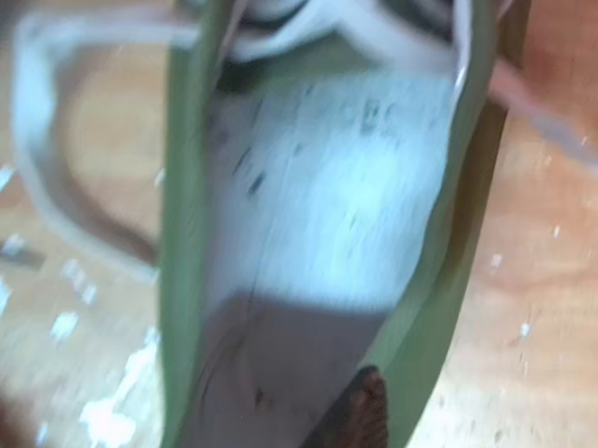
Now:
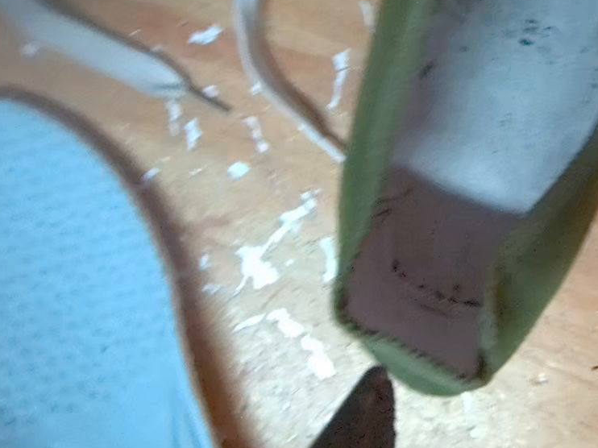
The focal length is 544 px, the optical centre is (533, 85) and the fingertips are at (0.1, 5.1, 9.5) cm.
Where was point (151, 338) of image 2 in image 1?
out of view
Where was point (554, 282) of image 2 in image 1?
[432, 370]
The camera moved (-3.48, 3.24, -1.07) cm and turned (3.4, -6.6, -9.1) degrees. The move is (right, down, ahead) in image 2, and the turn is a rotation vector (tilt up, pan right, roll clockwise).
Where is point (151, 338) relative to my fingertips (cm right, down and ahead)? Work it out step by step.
Match in image 1: out of view, so can't triangulate
Depth ~ 19.8 cm
Right of the camera ~ -13.9 cm
Down from the camera ~ 8.6 cm
Offset = (right, down, depth) - fingertips = (-13.9, 8.6, 19.8) - (0.1, 5.1, 9.5) = (-14.0, 3.5, 10.3) cm
Between the fingers? no
